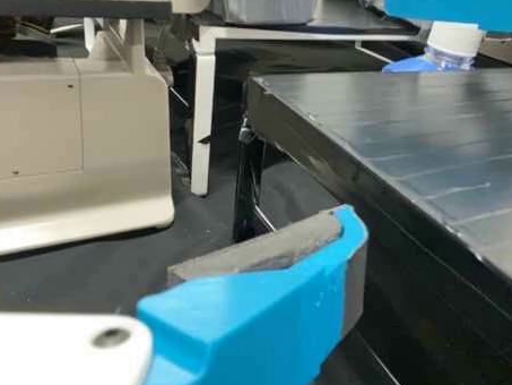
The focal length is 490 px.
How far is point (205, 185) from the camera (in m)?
0.455
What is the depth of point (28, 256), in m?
0.362
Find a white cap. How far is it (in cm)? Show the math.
Position in the image: (456, 37)
Edge pixels: (429, 36), (481, 41)
Size in the image = √((481 - 429)² + (41 - 36)²) = 52 px
Actual size ≈ 3.8 cm
Depth = focal length × actual size / size in the image = 490 × 3.8 / 52 = 35.8 cm
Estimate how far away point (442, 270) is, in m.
0.163
